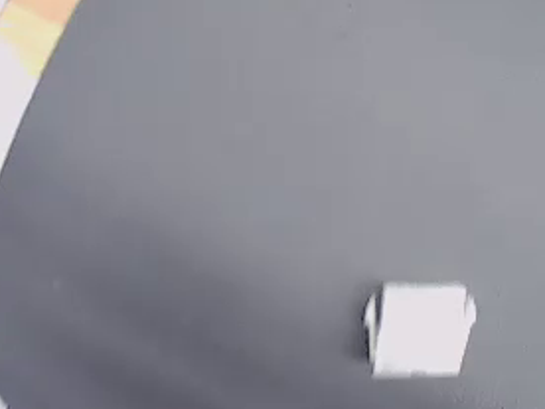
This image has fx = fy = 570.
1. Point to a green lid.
I can't spot any green lid.
2. Give a pixel on the white terminal, and its distance along the optical axis in millimeters.
(x=419, y=328), 141 mm
